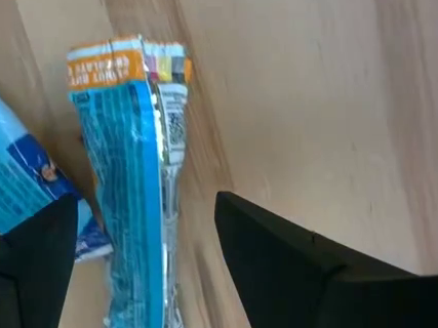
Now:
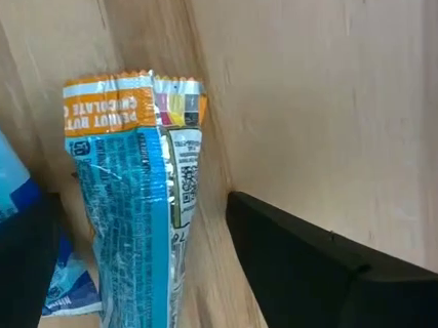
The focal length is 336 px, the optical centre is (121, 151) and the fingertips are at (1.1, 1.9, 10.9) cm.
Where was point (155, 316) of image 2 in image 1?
[150, 247]
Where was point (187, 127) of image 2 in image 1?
[173, 82]
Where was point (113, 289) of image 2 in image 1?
[114, 227]
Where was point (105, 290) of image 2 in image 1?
[108, 229]
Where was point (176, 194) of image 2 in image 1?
[164, 135]
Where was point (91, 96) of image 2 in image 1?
[91, 58]
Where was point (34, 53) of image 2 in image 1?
[44, 32]
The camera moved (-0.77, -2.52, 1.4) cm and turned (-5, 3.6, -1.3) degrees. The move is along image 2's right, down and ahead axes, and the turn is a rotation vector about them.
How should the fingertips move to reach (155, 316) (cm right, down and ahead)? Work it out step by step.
In image 1: (150, 247)
Lens distortion: small
Corrected for the turn = (150, 247) rotated by (5, -3.6, 1.3) degrees = (127, 216)
Disparity in y = 216 − 316 = -100 px
Pixels from centre = 216 − 151 = 65 px
Depth = (focal length × move down − pixels from centre × move ahead) ÷ disparity = (336 × (-2.52) − 65 × 1.4) ÷ (-100) = (-846.72 − 91) ÷ (-100) = -937.72 ÷ (-100) = 9.4 cm
Right of the camera = (x − centre x) × depth ÷ focal length = (155 − 121) × 9.4 ÷ 336 = 1.0 cm
Down from the camera = (y − centre y) × depth ÷ focal length = (316 − 151) × 9.4 ÷ 336 = 4.6 cm
Offset = (right, down, depth) − fingertips = (1.0, 4.6, 9.4) − (1.1, 1.9, 10.9) = (-0.1, 2.7, -1.5) cm
Between the fingers? no
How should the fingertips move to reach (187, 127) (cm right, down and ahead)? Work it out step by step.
In image 1: (173, 82)
Lens distortion: small
Corrected for the turn = (173, 82) rotated by (5, -3.6, 1.3) degrees = (154, 52)
Disparity in y = 52 − 127 = -75 px
Pixels from centre = 52 − 151 = -99 px
Depth = (focal length × move down − pixels from centre × move ahead) ÷ disparity = (336 × (-2.52) − (-99) × 1.4) ÷ (-75) = (-846.72 − (-138.6)) ÷ (-75) = -708.12 ÷ (-75) = 9.4 cm
Right of the camera = (x − centre x) × depth ÷ focal length = (187 − 121) × 9.4 ÷ 336 = 1.8 cm
Down from the camera = (y − centre y) × depth ÷ focal length = (127 − 151) × 9.4 ÷ 336 = -0.7 cm
Offset = (right, down, depth) − fingertips = (1.8, -0.7, 9.4) − (1.1, 1.9, 10.9) = (0.7, -2.6, -1.5) cm
Between the fingers? no
